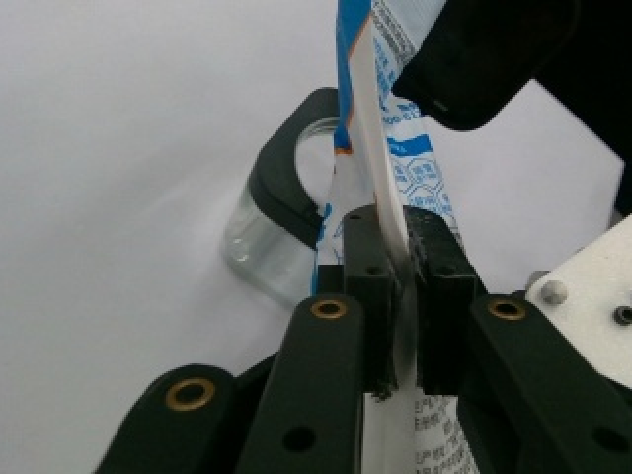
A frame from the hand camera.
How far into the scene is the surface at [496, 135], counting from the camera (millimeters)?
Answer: About 373 millimetres.
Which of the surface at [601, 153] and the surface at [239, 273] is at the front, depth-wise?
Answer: The surface at [239, 273].
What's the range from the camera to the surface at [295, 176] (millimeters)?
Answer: About 168 millimetres.
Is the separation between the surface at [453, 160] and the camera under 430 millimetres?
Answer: Yes.
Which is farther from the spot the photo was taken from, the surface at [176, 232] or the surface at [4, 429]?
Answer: The surface at [176, 232].
